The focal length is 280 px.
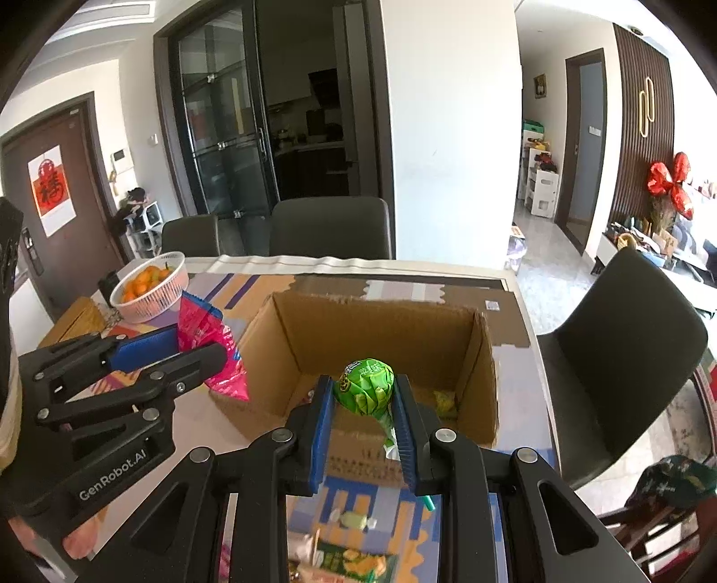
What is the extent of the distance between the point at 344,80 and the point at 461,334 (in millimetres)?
1526

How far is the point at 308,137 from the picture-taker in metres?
3.111

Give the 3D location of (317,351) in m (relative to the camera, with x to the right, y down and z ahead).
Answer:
(-0.057, 0.054, 0.344)

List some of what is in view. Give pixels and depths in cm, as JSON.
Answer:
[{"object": "cardboard box", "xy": [486, 372], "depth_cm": 21.2}, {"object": "green lollipop", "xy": [364, 386], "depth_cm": 10.3}]

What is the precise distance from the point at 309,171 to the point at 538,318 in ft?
9.873

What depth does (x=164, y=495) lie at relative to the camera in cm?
4.4

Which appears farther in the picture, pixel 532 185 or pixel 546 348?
pixel 532 185

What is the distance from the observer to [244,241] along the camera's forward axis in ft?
6.074

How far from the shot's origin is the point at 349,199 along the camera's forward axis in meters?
0.723

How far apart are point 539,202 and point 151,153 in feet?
12.831

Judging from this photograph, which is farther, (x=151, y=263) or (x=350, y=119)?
(x=350, y=119)

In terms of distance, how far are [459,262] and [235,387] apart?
140.4 cm

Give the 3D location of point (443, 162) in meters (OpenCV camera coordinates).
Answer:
(0.366, -0.661, 1.089)

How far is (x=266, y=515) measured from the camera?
46mm

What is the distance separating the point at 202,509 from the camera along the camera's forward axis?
1.73 inches

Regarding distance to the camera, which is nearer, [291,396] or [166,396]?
[166,396]

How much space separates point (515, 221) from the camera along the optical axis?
2632mm

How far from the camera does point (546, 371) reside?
1.948ft
